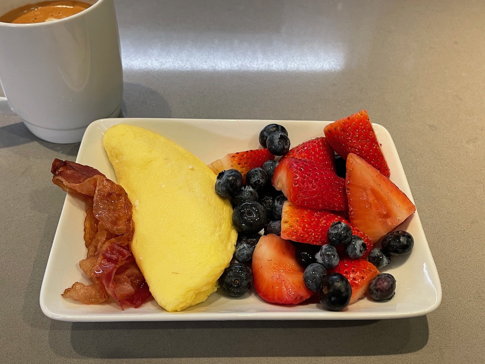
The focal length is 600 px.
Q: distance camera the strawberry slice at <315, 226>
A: approx. 323mm
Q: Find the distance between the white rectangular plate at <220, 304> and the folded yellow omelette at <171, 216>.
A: approx. 56mm
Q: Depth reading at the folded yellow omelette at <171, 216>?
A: approx. 332mm
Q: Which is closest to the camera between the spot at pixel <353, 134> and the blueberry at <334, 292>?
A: the blueberry at <334, 292>
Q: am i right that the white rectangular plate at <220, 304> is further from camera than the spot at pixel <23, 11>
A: no
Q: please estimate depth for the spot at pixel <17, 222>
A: approx. 370mm
